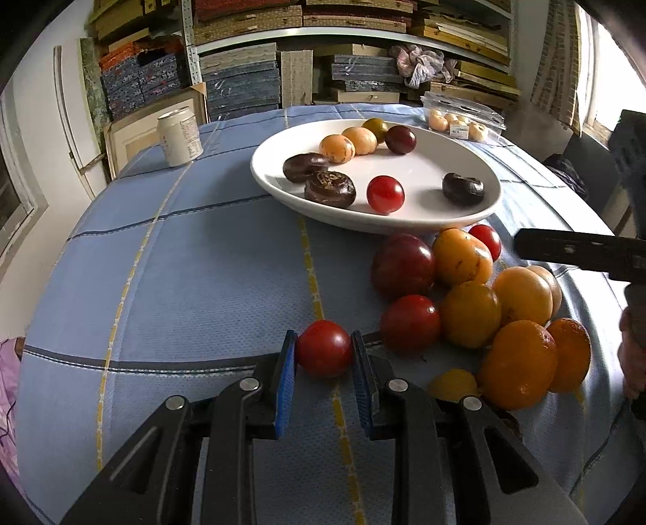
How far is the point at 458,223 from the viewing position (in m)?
0.14

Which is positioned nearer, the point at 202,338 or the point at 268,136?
the point at 202,338

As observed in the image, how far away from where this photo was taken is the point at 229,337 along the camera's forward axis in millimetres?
136

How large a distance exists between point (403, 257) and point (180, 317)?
14.3 cm

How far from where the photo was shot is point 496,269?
0.542ft

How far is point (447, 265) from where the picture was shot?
5.13 inches

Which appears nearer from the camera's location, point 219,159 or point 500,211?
point 500,211

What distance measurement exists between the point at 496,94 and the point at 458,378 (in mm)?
1730

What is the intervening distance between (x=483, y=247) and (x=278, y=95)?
4.305 ft

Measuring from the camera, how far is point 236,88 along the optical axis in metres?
0.93

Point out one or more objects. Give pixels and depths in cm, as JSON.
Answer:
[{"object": "small red tomato", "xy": [324, 348], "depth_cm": 10.4}, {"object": "white can", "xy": [179, 136], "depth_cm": 27.6}, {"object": "white oval plate", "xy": [408, 224], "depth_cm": 14.2}]

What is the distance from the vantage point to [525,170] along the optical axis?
309mm

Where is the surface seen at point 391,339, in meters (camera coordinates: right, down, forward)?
(0.032, 0.031, 0.115)

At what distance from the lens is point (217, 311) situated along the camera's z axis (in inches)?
5.80

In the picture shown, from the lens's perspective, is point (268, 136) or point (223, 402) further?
point (268, 136)

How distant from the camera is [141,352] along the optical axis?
12.5 centimetres

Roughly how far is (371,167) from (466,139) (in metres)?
0.30

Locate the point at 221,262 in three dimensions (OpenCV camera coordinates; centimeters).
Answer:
(-7.7, -0.9, 17.5)
